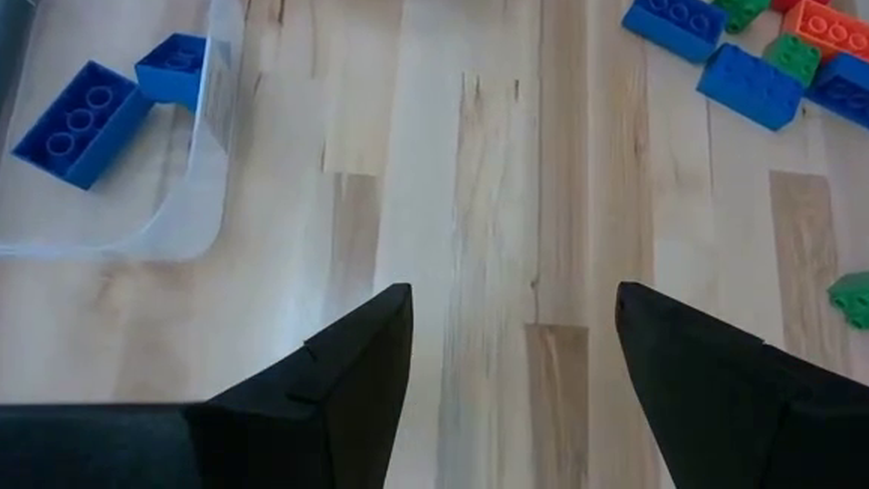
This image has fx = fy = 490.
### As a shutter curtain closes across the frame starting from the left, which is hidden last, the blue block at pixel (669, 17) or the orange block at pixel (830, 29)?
the orange block

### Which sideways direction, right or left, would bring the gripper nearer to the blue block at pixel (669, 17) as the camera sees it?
right

